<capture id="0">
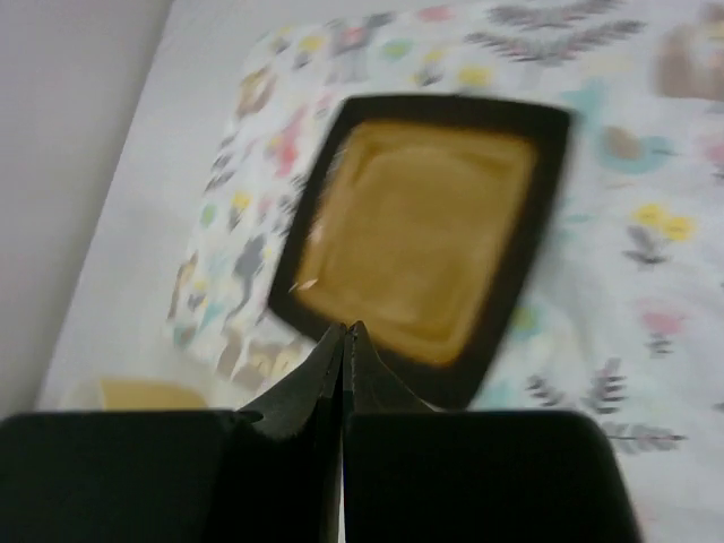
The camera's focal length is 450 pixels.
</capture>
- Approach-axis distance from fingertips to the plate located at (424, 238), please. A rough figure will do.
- 139 millimeters
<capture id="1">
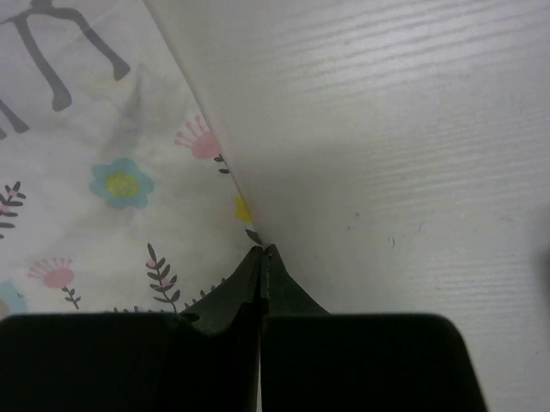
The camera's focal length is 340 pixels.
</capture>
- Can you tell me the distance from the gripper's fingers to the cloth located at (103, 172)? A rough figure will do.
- 81 millimeters
